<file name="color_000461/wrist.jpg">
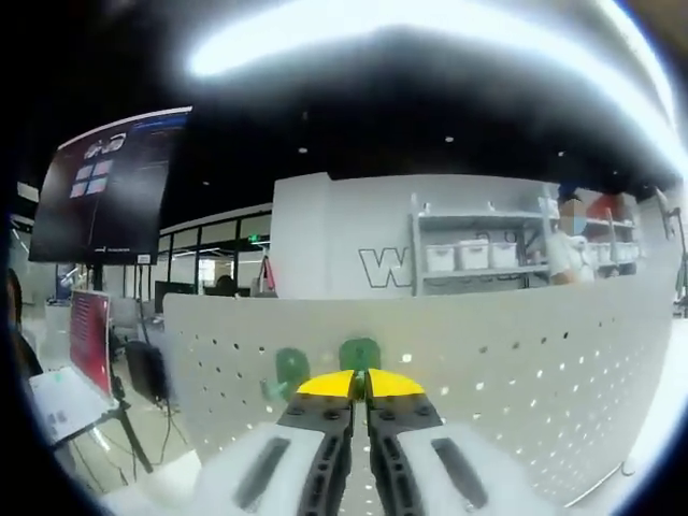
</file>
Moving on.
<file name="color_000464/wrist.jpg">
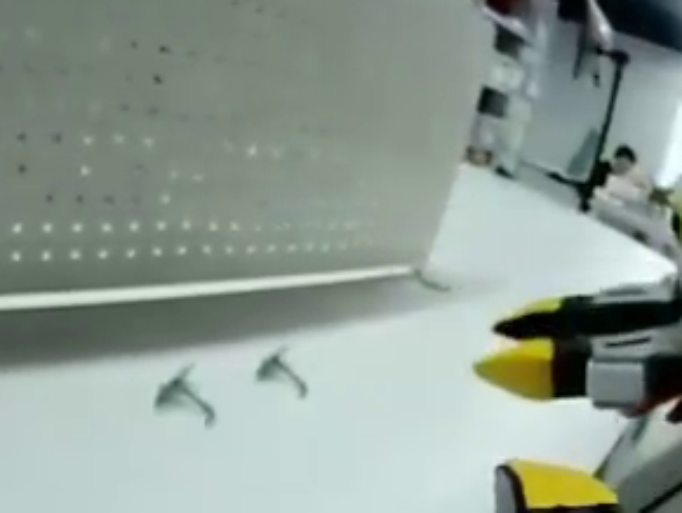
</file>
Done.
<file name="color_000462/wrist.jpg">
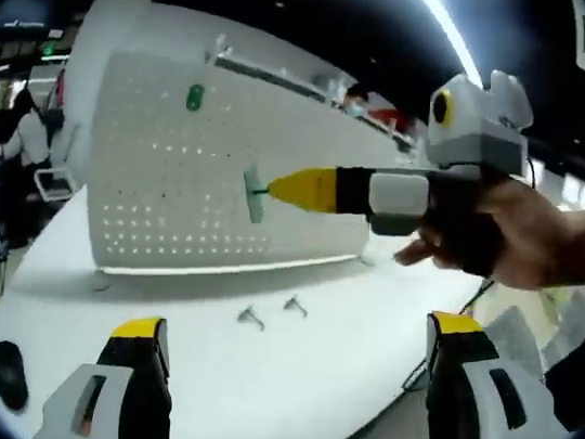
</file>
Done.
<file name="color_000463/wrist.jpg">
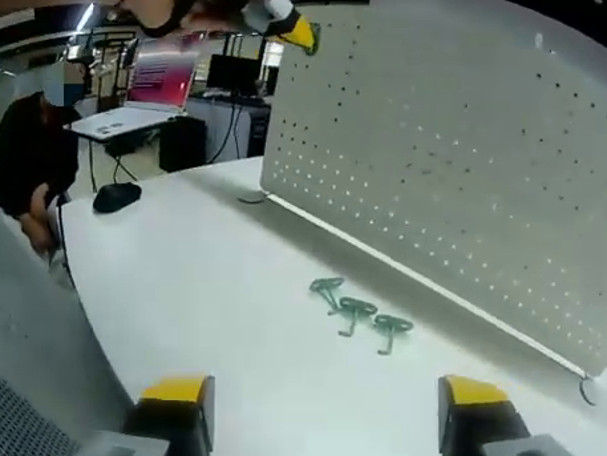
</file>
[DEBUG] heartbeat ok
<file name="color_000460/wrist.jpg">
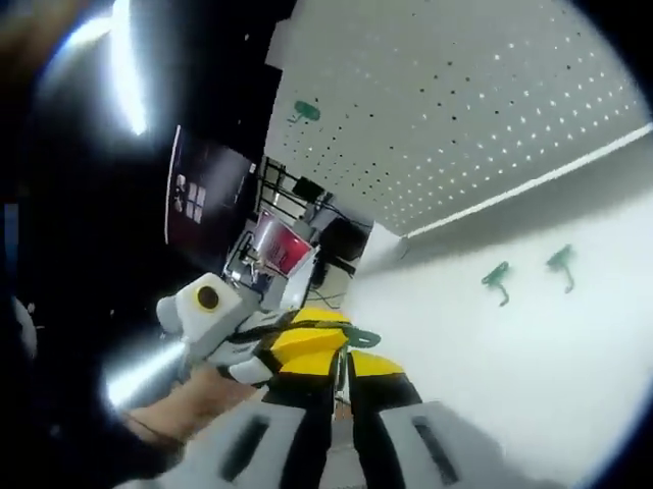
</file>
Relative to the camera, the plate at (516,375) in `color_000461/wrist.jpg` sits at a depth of 12cm.
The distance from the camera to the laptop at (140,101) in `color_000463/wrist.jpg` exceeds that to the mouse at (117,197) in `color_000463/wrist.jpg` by 29cm.
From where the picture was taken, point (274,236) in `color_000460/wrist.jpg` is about 80cm away.
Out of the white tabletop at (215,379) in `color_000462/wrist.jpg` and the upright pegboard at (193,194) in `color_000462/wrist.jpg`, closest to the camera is the white tabletop.
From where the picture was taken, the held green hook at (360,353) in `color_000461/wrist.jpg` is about 13cm away.
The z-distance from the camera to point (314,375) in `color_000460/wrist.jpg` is 8cm.
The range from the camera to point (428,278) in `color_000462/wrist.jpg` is 64cm.
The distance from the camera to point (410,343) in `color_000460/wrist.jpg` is 31cm.
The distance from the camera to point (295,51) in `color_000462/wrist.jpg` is 260cm.
